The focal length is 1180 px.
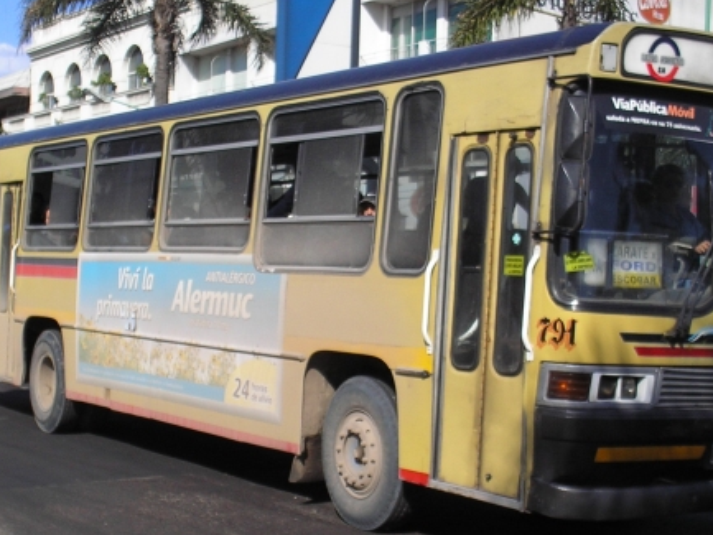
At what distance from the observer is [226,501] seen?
8.99m

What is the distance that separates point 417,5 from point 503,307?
32466mm

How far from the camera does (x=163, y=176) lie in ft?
34.5

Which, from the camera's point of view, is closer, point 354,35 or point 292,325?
point 292,325

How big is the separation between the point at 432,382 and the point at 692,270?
5.54 ft

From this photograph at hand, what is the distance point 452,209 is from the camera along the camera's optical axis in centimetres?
735

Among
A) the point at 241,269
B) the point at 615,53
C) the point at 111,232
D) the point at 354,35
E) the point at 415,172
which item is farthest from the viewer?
the point at 354,35

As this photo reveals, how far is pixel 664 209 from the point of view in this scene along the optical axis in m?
6.79

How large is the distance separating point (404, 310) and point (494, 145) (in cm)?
125

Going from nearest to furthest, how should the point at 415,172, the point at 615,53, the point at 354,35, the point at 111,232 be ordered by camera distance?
1. the point at 615,53
2. the point at 415,172
3. the point at 111,232
4. the point at 354,35

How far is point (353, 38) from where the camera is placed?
2421 cm

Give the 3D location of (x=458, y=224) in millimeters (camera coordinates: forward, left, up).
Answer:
(7303, -627, 262)

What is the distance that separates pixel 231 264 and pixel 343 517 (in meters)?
2.34

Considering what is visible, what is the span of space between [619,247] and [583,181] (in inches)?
18.0

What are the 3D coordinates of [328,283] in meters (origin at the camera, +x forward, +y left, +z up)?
(8.35, 0.20, -0.12)

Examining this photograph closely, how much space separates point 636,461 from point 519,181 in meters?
1.73

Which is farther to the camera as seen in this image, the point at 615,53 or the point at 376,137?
the point at 376,137

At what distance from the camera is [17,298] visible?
12.9m

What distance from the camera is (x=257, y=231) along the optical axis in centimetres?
920

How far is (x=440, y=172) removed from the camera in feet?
24.6

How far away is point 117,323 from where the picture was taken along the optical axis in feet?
36.1

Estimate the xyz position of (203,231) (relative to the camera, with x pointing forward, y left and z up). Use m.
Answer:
(9.86, 1.28, 0.30)
